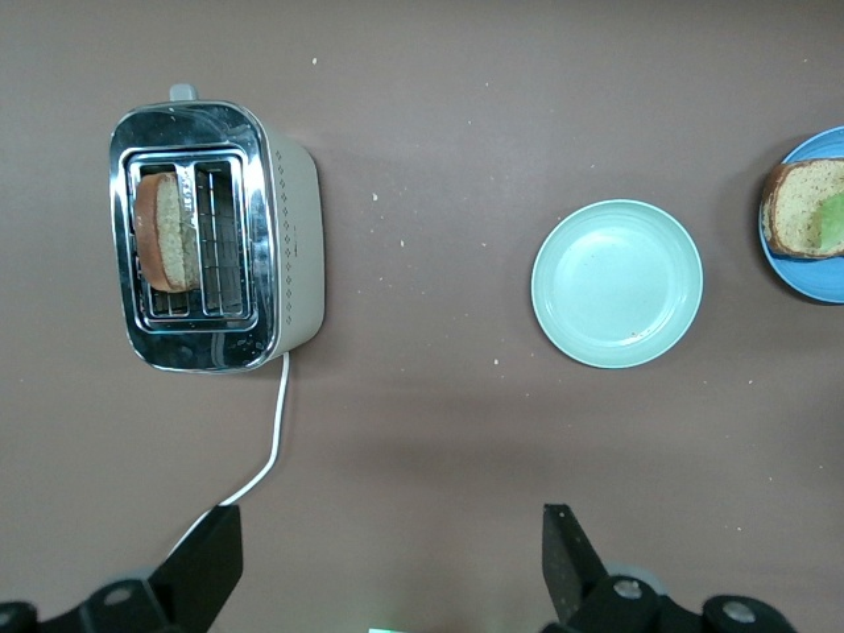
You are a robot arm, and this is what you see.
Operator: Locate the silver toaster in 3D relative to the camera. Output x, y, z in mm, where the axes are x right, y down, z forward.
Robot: (-159, -125, 452)
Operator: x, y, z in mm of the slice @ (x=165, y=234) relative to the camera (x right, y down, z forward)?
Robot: (-221, -74, 429)
